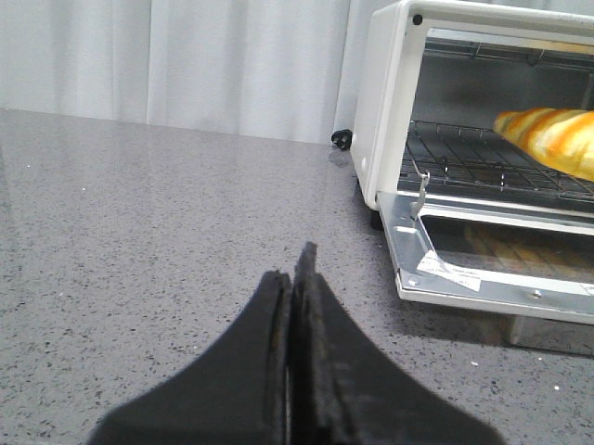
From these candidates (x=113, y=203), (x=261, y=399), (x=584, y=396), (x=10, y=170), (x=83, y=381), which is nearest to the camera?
(x=261, y=399)

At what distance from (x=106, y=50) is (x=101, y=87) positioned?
0.198ft

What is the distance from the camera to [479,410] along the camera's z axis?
230 millimetres

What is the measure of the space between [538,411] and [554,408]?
0.011 metres

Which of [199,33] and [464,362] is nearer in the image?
[464,362]

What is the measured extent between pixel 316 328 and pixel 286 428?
0.066 feet

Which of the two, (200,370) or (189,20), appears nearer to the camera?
(200,370)

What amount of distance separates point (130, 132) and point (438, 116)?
18.49 inches

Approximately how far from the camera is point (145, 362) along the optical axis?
0.778 feet

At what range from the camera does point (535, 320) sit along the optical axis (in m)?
0.274

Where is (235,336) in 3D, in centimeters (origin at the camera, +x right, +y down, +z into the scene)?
(-1.2, 2.5, 8.4)

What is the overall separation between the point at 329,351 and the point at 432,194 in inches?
14.41

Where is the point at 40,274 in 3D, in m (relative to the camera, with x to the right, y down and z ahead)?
(-0.172, 0.049, 0.306)

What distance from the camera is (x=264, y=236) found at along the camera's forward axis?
0.400 m

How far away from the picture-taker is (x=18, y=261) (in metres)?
0.319

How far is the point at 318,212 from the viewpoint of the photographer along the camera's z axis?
1.542 ft

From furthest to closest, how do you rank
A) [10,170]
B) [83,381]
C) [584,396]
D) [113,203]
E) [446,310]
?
[10,170]
[113,203]
[446,310]
[584,396]
[83,381]

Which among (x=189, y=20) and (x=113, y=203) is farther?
(x=189, y=20)

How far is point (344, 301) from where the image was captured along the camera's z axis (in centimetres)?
31.3

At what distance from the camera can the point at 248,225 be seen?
0.420 meters

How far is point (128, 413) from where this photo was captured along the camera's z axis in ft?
0.188

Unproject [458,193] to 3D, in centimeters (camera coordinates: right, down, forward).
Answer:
(15.6, -0.8, 44.3)

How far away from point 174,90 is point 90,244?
46.0 centimetres
